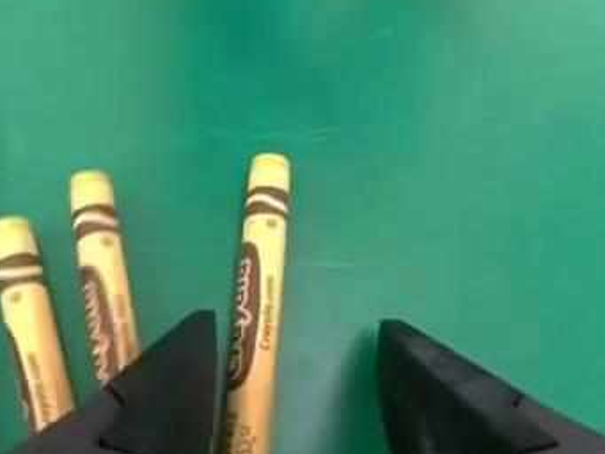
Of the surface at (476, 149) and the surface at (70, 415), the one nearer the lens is the surface at (70, 415).
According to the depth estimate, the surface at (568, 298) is 5.4 in from the camera.
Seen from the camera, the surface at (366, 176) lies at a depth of 5.4 in.
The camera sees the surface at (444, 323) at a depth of 5.0 in.
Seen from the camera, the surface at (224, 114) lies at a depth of 5.2 in.
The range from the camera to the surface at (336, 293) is 4.9 in.
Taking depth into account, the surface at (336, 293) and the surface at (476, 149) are 2.2 in apart.
